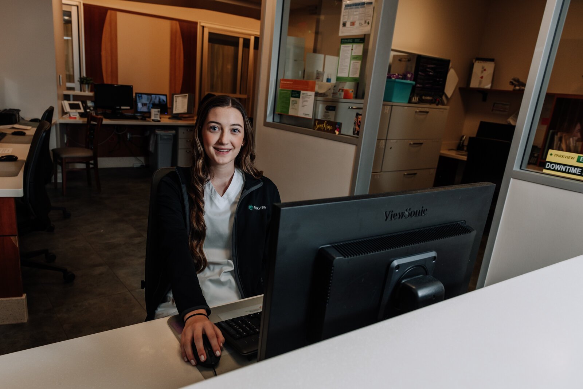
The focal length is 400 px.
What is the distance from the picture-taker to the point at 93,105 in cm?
580

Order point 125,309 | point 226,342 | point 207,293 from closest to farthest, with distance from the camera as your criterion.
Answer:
point 226,342 → point 207,293 → point 125,309

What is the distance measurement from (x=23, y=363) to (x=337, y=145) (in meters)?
2.14

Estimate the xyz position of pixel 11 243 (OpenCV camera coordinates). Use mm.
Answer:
(-1518, 266, 2158)

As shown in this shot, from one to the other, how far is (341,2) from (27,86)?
13.8 ft

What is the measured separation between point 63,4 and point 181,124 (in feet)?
11.5

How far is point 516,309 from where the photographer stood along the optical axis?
0.79 m

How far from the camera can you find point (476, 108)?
5469 mm

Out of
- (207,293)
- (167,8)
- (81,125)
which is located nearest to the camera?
(207,293)

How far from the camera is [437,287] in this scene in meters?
0.78

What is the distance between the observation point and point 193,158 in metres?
1.41

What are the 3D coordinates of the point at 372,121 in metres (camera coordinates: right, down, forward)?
(0.50, -0.45, 2.46)

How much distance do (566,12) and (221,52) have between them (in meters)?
7.46

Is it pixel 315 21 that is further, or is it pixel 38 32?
pixel 38 32

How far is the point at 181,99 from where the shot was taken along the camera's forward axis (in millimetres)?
6328

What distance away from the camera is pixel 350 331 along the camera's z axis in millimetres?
718

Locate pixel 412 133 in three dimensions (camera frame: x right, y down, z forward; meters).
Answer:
(1.19, -0.60, 3.92)

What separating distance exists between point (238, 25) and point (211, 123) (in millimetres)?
7916

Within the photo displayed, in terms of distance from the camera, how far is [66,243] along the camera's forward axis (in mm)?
3346

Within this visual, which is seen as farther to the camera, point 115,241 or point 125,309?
point 115,241

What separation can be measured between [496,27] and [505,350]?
5.64m

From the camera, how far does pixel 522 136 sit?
6.31ft

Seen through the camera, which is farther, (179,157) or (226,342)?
(179,157)
